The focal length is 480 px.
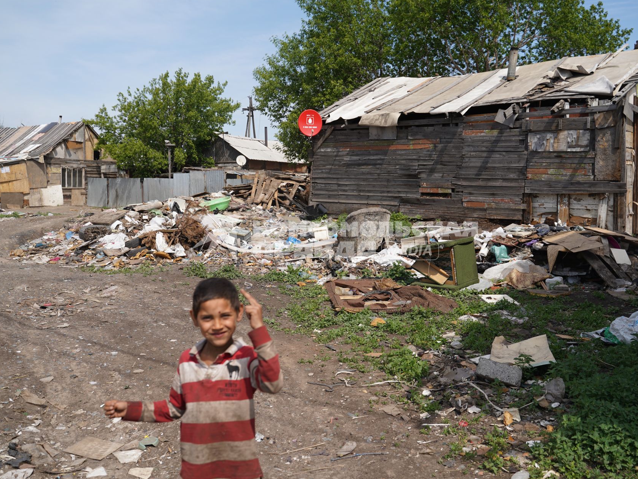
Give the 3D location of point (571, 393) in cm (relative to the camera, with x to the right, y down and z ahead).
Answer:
(214, 130, 405)

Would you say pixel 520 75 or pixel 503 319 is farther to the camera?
pixel 520 75

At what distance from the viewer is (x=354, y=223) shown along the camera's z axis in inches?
442

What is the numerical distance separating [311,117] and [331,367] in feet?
39.2

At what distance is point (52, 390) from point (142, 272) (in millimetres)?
5771

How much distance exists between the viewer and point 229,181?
24.7 meters

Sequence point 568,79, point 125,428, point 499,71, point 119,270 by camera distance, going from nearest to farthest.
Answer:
point 125,428 → point 119,270 → point 568,79 → point 499,71

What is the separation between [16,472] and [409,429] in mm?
2878

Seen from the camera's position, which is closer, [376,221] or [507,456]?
[507,456]

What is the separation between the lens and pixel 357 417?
13.9 ft

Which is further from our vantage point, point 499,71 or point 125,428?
point 499,71

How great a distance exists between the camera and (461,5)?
24259mm

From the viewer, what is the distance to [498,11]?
23.0 m

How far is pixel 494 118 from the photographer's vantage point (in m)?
12.8

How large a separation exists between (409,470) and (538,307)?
443 cm

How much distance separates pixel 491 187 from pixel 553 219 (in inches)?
69.6

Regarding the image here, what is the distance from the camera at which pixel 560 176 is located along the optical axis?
38.4 feet

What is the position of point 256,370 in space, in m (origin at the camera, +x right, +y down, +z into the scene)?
(-0.26, 0.54, 2.00)

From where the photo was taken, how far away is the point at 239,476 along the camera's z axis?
6.71 feet

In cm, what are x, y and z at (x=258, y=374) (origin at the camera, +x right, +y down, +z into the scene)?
(-25, 55, 198)

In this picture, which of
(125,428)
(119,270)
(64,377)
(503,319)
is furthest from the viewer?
(119,270)

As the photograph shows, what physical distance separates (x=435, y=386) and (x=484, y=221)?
9344 millimetres

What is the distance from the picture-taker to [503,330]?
6017 mm
